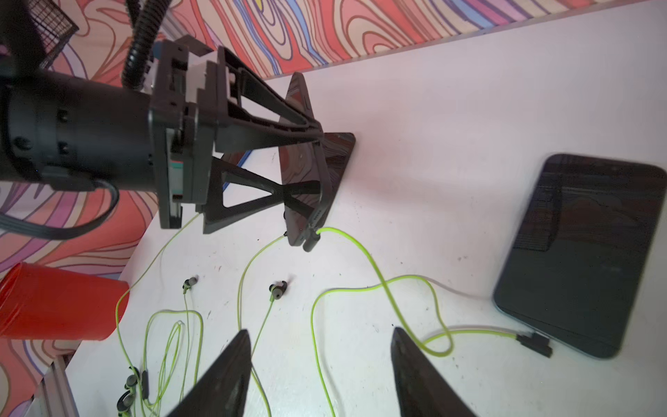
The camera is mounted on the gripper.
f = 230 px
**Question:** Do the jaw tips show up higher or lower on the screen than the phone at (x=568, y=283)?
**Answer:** Lower

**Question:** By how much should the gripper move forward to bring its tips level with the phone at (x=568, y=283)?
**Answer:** 7.7 cm

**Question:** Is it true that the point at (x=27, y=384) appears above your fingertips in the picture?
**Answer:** No

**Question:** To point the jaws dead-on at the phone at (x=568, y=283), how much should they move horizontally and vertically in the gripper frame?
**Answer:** Right: 19.0 cm, down: 4.1 cm

